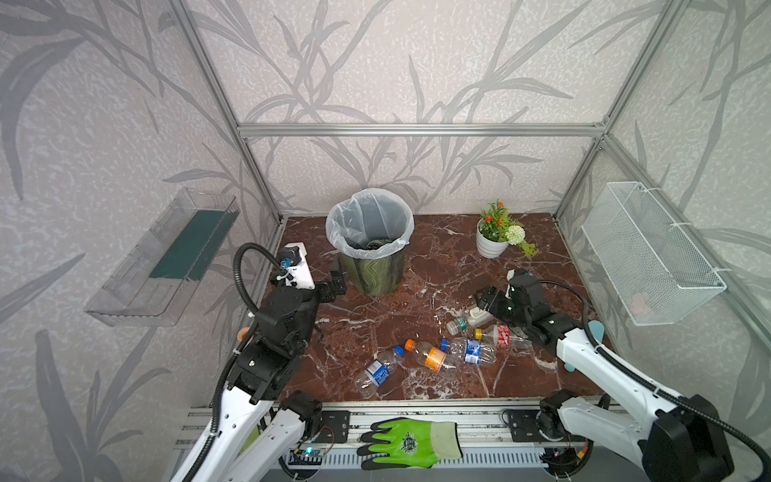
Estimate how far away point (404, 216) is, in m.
0.878
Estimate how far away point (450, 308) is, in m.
0.968
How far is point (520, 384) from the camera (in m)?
0.818
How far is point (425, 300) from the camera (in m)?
0.982
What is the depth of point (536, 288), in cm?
63.2
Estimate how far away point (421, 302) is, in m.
0.980
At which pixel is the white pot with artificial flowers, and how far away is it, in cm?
(497, 228), 99.5 cm
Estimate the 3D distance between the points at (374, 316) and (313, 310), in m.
0.418
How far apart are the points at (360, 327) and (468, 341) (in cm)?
33.3
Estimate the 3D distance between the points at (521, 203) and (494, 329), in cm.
58.4
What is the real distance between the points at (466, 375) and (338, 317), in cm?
42.5
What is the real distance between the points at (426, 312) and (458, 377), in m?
0.215
